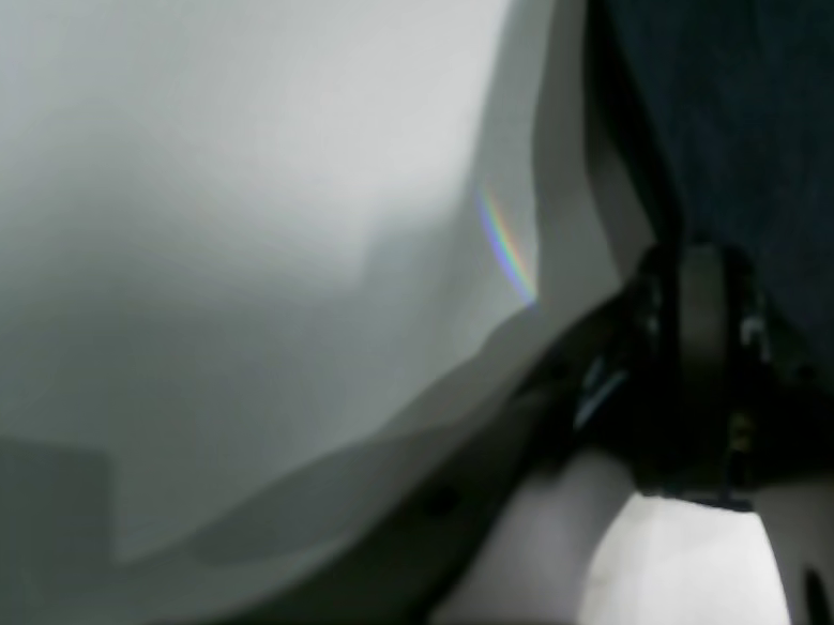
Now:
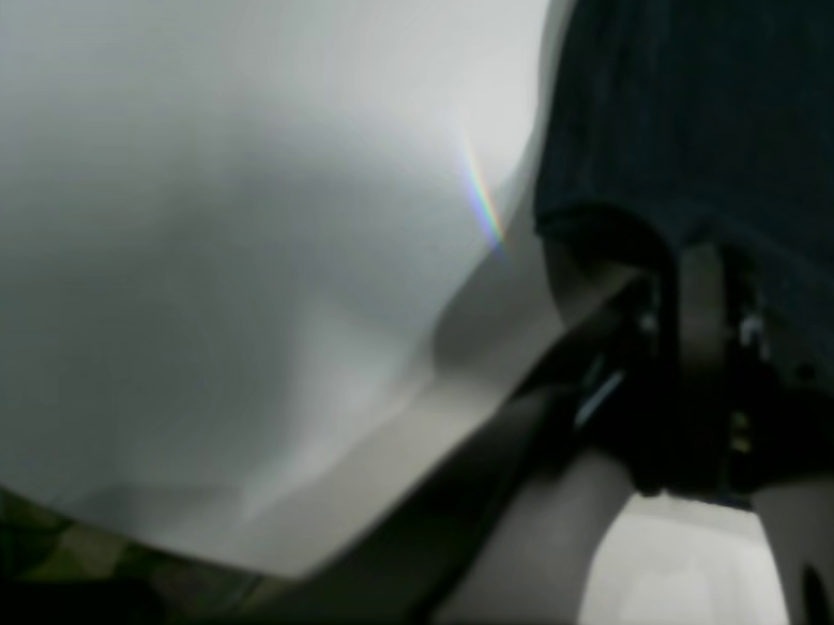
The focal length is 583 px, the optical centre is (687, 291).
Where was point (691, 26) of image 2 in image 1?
out of view
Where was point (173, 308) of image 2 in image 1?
out of view
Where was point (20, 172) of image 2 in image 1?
out of view
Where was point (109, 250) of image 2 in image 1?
out of view
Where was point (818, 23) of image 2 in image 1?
out of view
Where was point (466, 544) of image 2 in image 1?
on the gripper
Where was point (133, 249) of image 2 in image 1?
out of view
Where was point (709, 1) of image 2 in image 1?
out of view
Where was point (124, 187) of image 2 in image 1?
out of view
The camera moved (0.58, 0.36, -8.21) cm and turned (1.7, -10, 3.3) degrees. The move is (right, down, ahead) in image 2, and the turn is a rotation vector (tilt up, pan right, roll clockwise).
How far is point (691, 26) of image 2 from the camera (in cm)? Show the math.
In image 1: out of view, so can't triangulate
Depth by eye: about 18.4 cm
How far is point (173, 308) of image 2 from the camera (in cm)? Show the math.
In image 1: out of view, so can't triangulate
Depth by eye: about 16.2 cm
